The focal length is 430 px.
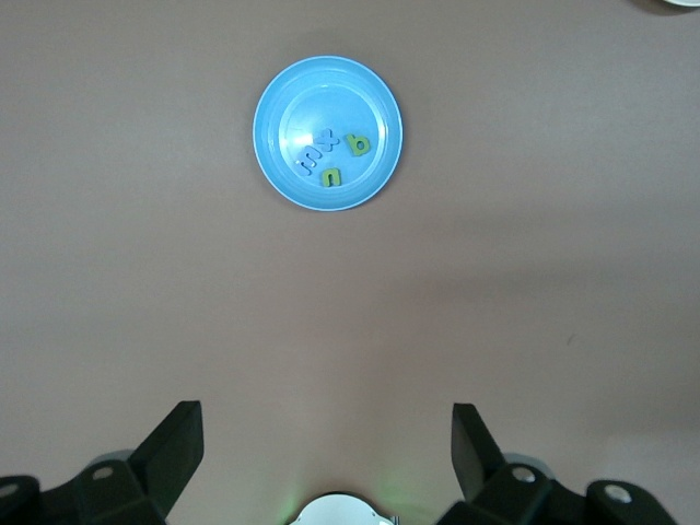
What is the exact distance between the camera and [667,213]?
610 mm

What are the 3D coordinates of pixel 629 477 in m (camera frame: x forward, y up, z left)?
(0.704, -0.352, -0.462)

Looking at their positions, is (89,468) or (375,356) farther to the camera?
(375,356)

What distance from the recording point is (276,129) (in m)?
0.575

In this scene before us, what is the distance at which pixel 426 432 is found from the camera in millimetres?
686

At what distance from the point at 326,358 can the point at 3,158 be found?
1.783ft

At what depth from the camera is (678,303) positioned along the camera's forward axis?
0.639 m

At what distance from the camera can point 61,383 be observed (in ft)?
2.192

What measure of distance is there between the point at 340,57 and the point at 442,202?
237 millimetres

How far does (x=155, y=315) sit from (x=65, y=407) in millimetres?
226

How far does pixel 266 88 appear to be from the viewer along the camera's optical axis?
0.553m

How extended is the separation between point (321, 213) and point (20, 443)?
0.625 m

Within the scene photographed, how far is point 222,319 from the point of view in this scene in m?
0.645

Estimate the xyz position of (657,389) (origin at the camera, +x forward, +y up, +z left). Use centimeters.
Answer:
(67.0, -19.6, -48.5)

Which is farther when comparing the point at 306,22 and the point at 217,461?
the point at 217,461

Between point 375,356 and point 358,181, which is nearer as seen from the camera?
point 358,181

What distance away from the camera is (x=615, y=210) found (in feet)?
1.999
